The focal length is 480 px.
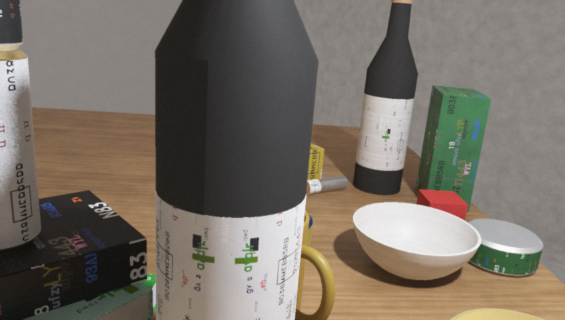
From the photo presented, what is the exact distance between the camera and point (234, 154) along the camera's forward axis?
9.14 inches

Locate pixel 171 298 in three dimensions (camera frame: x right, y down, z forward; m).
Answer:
(-0.062, 0.077, 0.267)

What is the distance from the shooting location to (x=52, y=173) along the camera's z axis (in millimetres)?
728

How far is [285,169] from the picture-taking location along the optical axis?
24.7cm

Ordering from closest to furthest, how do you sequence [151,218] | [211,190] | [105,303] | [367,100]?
1. [211,190]
2. [105,303]
3. [151,218]
4. [367,100]

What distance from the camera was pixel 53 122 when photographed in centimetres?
102.5

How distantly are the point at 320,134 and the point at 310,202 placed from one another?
42.9 cm

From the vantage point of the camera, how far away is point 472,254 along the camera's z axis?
0.47 m

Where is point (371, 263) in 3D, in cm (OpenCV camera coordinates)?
(9.8, 11.5, 52.8)

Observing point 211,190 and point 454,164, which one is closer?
point 211,190

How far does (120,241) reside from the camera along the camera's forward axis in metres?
0.35

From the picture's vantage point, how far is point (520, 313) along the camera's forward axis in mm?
380

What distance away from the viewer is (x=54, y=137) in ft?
3.01

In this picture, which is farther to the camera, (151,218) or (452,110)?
(452,110)

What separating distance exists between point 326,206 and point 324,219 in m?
0.05

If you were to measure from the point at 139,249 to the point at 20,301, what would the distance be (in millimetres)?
83

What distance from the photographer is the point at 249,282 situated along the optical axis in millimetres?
255

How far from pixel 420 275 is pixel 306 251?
0.557 ft

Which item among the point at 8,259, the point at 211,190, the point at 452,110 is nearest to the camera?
the point at 211,190

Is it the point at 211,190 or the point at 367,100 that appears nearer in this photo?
the point at 211,190

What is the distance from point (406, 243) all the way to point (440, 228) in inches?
1.66

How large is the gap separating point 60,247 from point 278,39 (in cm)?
22.4

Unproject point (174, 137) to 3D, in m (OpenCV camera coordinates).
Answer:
(-0.054, -0.011, 0.239)
